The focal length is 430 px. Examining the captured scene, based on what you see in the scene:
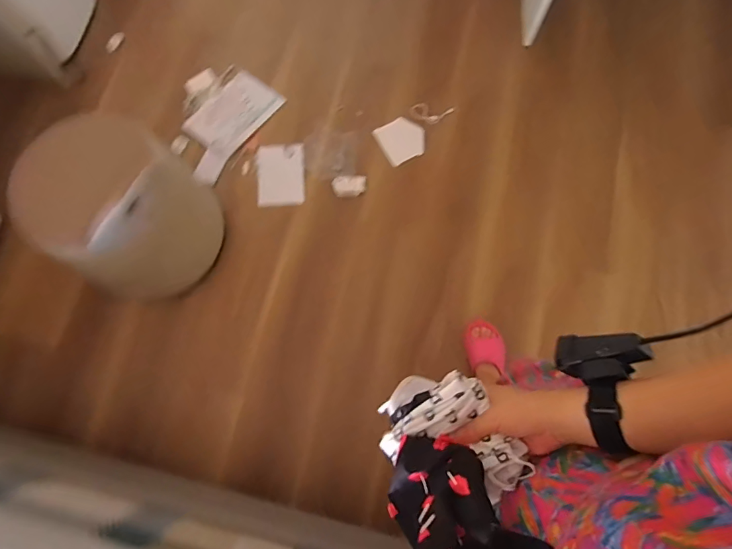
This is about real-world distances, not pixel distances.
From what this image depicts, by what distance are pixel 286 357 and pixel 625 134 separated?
1.389m

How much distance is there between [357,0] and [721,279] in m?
1.661

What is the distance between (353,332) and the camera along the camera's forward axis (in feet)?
4.541

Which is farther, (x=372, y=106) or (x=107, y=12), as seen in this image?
(x=107, y=12)

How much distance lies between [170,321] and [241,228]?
0.362 meters

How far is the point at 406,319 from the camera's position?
1399 mm

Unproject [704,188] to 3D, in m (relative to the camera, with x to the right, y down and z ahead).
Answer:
(1.190, -0.301, 1.529)

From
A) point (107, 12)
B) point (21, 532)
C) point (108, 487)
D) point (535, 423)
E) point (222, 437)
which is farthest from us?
point (107, 12)

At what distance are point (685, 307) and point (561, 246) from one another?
0.438 m

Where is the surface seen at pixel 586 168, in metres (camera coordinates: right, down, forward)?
(0.729, -0.352, 1.440)

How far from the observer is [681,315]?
1.354 m

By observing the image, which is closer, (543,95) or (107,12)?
(543,95)

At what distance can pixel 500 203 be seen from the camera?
4.758 feet

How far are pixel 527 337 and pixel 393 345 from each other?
413 mm

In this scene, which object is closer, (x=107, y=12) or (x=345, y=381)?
(x=345, y=381)

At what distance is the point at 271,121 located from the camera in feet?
5.026

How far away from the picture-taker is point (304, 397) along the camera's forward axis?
52.64 inches

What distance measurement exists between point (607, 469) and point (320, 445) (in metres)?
1.032

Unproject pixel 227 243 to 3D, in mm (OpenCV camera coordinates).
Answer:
(-446, -101, 1400)

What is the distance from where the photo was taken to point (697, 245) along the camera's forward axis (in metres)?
1.468

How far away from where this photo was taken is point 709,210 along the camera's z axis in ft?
4.939

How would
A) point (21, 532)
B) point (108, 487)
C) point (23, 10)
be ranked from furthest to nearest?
point (23, 10) > point (108, 487) > point (21, 532)

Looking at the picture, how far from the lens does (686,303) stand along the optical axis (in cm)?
138.3
